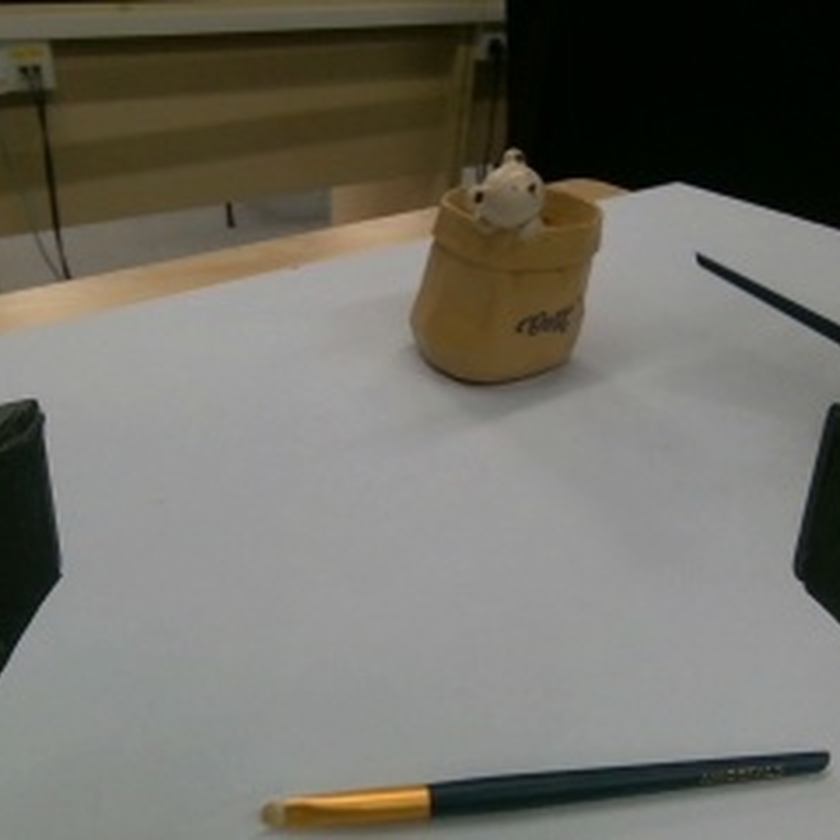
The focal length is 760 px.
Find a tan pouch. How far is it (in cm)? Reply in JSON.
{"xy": [505, 288], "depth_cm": 33.9}
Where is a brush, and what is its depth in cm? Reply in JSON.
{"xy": [551, 792], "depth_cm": 18.9}
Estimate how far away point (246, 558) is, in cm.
26.4
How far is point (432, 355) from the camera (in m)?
0.37
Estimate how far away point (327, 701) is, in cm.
21.6
